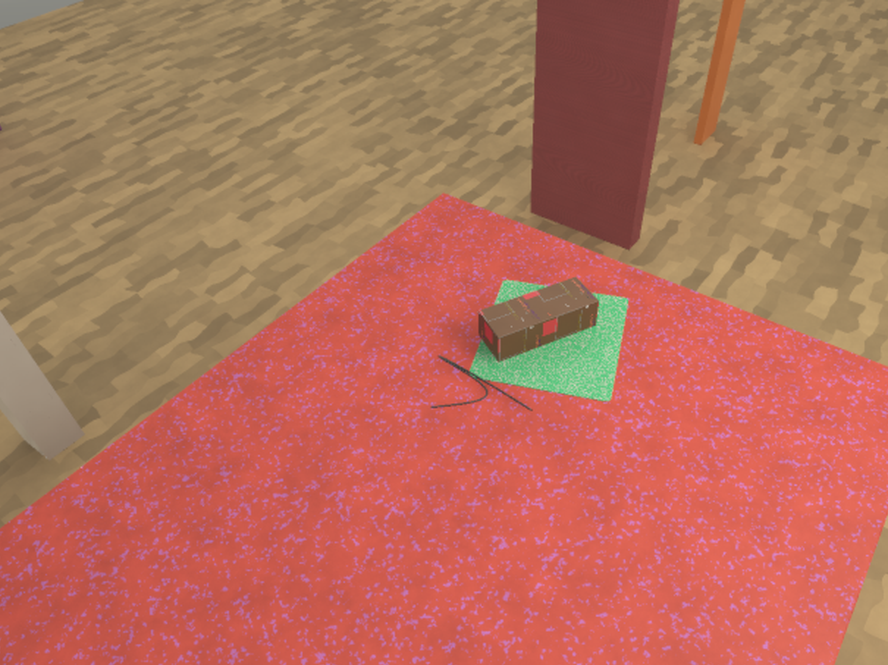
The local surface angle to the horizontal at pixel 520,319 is 1 degree.
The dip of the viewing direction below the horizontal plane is 44 degrees.
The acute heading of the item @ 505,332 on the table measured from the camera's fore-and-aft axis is 69 degrees.
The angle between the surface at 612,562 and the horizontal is 0 degrees.
